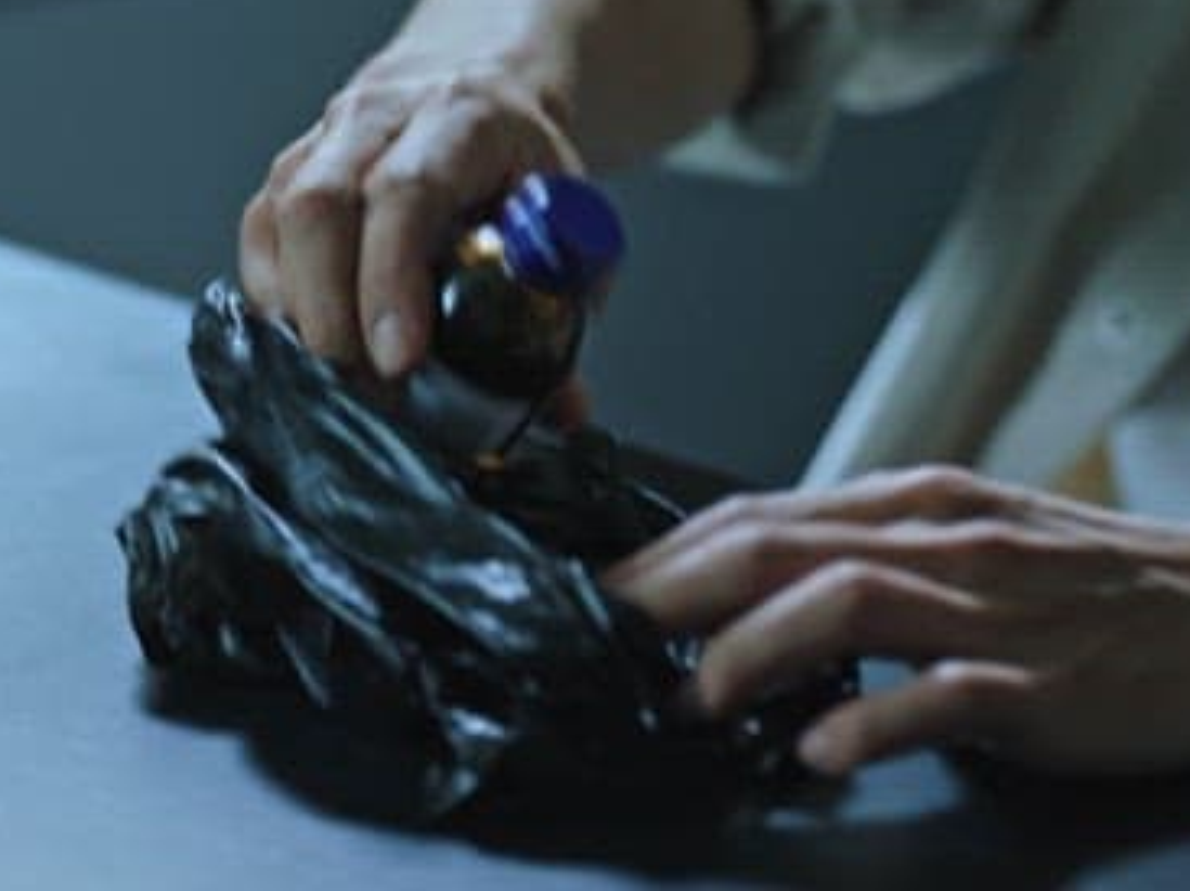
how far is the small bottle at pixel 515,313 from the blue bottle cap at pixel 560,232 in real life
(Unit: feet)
0.1 ft
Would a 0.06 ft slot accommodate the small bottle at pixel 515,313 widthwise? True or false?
false
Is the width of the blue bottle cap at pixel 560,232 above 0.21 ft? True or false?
false
